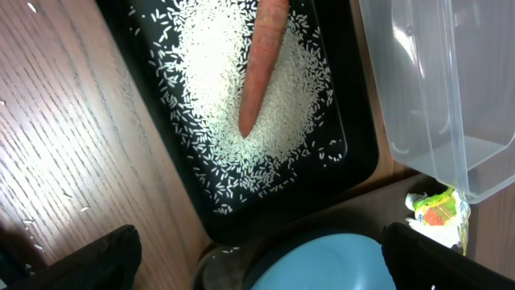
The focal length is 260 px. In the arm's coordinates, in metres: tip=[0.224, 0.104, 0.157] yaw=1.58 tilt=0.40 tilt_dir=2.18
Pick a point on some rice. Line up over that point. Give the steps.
Rice: pixel (233, 113)
Where the gripper would land: (201, 142)
Offset right in the picture: about 0.030 m
Offset up in the picture: about 0.027 m
Picture right, in the arm's axes = (cos(yaw), sin(yaw)) = (cos(1.58), sin(1.58)) = (-0.009, 1.000)
Picture up, in the arm's axes = (-sin(yaw), cos(yaw)) = (-1.000, -0.009)
Move = offset right * picture right + offset up * picture up = 0.030 * (-0.009, 1.000) + 0.027 * (-1.000, -0.009) = (-0.027, 0.030) m
Target = tip + move = (0.224, 0.104) + (-0.027, 0.030) = (0.197, 0.134) m
Distance to move = sqrt((-0.027)^2 + 0.030^2) = 0.040 m
Lined up before the move (within 0.02 m)? 0.040 >= 0.02, so no
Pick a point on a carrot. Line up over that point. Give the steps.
Carrot: pixel (261, 65)
Where the gripper would land: (201, 142)
Offset right in the picture: about 0.052 m
Offset up in the picture: about 0.070 m
Picture right, in the arm's axes = (cos(yaw), sin(yaw)) = (cos(1.58), sin(1.58)) = (-0.009, 1.000)
Picture up, in the arm's axes = (-sin(yaw), cos(yaw)) = (-1.000, -0.009)
Move = offset right * picture right + offset up * picture up = 0.052 * (-0.009, 1.000) + 0.070 * (-1.000, -0.009) = (-0.070, 0.051) m
Target = tip + move = (0.224, 0.104) + (-0.070, 0.051) = (0.154, 0.155) m
Distance to move = sqrt((-0.070)^2 + 0.051^2) = 0.087 m
Lined up before the move (within 0.02 m)? 0.087 >= 0.02, so no
